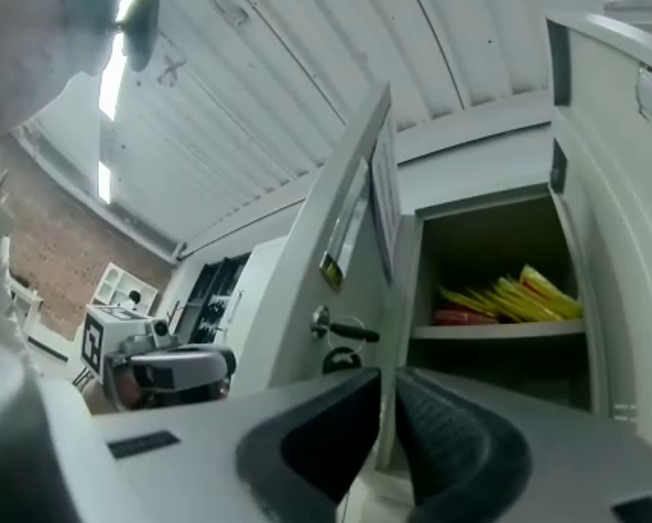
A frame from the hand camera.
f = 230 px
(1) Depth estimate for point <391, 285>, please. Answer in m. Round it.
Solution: about 0.35 m
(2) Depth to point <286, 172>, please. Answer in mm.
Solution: about 1966 mm
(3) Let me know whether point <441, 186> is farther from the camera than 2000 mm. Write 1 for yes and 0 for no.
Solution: 0
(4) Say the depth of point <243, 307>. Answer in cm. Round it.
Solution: about 66 cm
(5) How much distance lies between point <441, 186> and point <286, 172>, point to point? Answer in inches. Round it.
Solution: about 55 in
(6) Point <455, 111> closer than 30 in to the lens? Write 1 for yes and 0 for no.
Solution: 0
